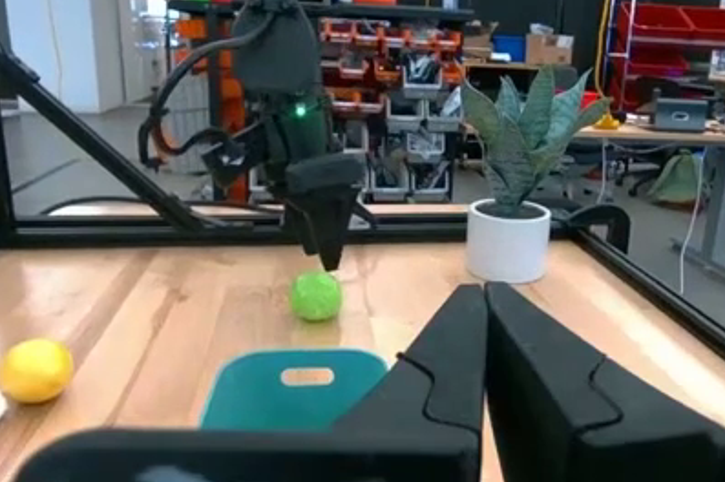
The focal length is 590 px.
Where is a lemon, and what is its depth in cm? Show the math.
Location: (37, 366)
Edge pixels: (35, 340), (35, 402)
Size in pixels = 402 - 340 = 62 px
True size ≈ 4.2 cm
Depth = focal length * true size / size in pixels = 590 * 4.2 / 62 = 40.0 cm
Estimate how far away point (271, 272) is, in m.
0.643
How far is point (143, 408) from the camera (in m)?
0.402
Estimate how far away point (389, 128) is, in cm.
214.6
